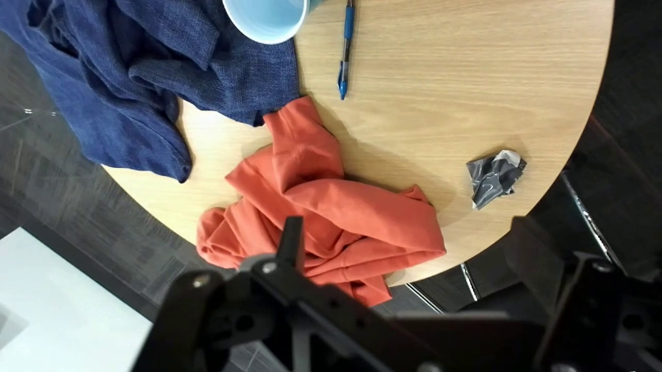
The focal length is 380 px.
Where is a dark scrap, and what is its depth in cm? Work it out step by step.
Position in the image: (495, 177)
Edges: (489, 156), (503, 194)
Size in pixels = √((503 - 489)² + (194 - 156)²) = 40 px
Actual size ≈ 5.6 cm
Depth = focal length × actual size / size in pixels = 380 × 5.6 / 40 = 53.2 cm
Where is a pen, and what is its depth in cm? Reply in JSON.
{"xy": [346, 48], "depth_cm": 50.6}
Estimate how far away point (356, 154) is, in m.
0.60
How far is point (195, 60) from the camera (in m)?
0.56
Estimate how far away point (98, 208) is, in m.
2.43
